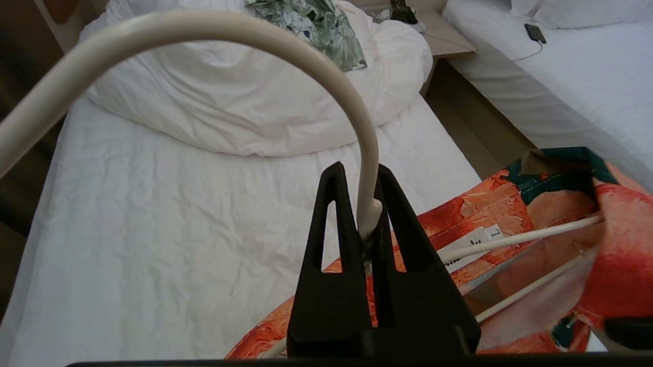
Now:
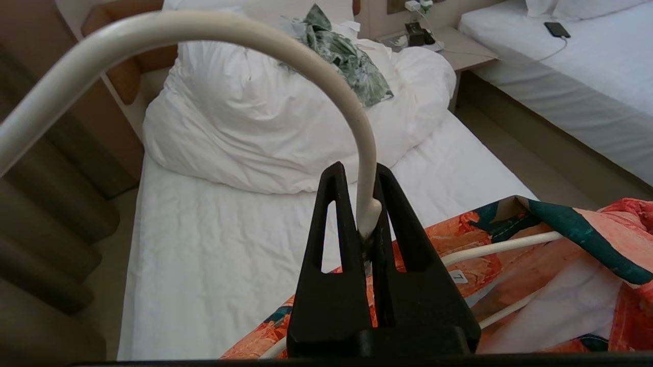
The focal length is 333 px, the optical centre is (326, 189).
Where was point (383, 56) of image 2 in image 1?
[363, 23]
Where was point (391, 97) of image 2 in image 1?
[364, 67]
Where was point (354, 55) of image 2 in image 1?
[331, 12]
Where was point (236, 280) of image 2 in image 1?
[164, 241]
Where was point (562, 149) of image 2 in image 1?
[518, 152]
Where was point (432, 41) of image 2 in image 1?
[415, 21]
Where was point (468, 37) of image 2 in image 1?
[450, 24]
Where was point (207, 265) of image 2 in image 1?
[133, 221]
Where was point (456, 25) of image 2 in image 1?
[441, 10]
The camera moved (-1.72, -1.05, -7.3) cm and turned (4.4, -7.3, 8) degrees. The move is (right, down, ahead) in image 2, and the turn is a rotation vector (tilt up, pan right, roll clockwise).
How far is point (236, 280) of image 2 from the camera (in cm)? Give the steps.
In image 1: (164, 241)
Lens distortion: small
With the camera's turn undone = (164, 241) rotated by (-4.4, 7.3, -8) degrees = (221, 283)
Shift in x = 221 - 236 = -15 px
Pixels from centre = 221 - 326 = -105 px
Depth = (focal length × move right - pixels from centre × move ahead) / shift = (333 × (-1.72) - (-105) × (-7.3)) / (-15) = (-572.76 - 766.5) / (-15) = -1339.26 / (-15) = 89.3 cm
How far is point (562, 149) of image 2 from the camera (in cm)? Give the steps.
In image 1: (518, 152)
Lens distortion: small
With the camera's turn undone = (518, 152) rotated by (-4.4, 7.3, -8) degrees = (571, 144)
Shift in x = 571 - 562 = 9 px, too small to triangulate
Depth by eye ≈ 166.8 cm
